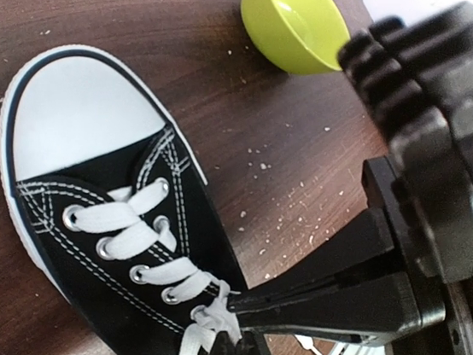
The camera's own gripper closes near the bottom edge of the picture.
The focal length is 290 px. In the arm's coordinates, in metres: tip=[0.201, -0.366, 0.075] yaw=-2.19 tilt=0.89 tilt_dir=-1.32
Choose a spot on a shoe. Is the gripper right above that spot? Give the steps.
Shoe: pixel (113, 214)
Where the gripper would land: (193, 327)
Error right in the picture ≈ -0.038 m
Error up in the picture ≈ 0.047 m
Picture right, in the arm's axes = (cos(yaw), sin(yaw)) = (cos(-2.19), sin(-2.19)) = (-0.580, -0.814)
Picture up, in the arm's axes = (-sin(yaw), cos(yaw)) = (0.814, -0.580)
Move = error right · picture right + error up · picture up = -0.038 · (-0.580, -0.814) + 0.047 · (0.814, -0.580) = (0.060, 0.004) m
New position = tip + move = (0.201, -0.366) + (0.060, 0.004) = (0.261, -0.362) m
Distance to move = √(0.060² + 0.004²) = 0.060 m
Lined up (within 0.02 m)? 0.060 ≥ 0.02, so no
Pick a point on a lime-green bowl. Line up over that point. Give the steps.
Lime-green bowl: pixel (308, 26)
Where the gripper would land: (193, 327)
Error right in the picture ≈ 0.117 m
Error up in the picture ≈ 0.241 m
Picture right, in the arm's axes = (cos(yaw), sin(yaw)) = (cos(-2.19), sin(-2.19)) = (-0.580, -0.814)
Picture up, in the arm's axes = (-sin(yaw), cos(yaw)) = (0.814, -0.580)
Move = error right · picture right + error up · picture up = 0.117 · (-0.580, -0.814) + 0.241 · (0.814, -0.580) = (0.128, -0.235) m
New position = tip + move = (0.201, -0.366) + (0.128, -0.235) = (0.329, -0.601) m
Distance to move = √(0.128² + (-0.235)²) = 0.268 m
Lined up before moving (within 0.02 m)? 0.268 ≥ 0.02, so no
